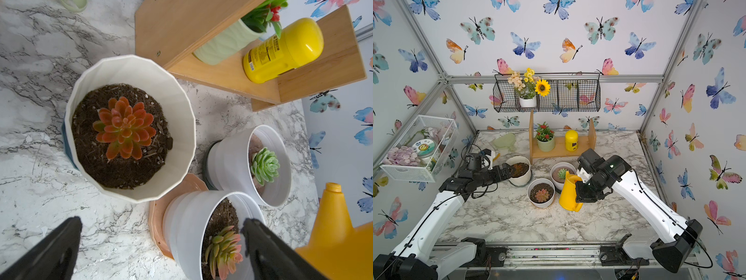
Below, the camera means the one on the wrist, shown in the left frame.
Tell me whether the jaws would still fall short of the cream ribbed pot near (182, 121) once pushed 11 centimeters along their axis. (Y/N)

Y

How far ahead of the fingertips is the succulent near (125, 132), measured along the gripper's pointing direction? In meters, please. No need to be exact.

About 0.09 meters

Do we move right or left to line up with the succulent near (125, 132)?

Left

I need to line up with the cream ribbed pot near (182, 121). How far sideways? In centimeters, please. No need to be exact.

Right by 3 centimeters

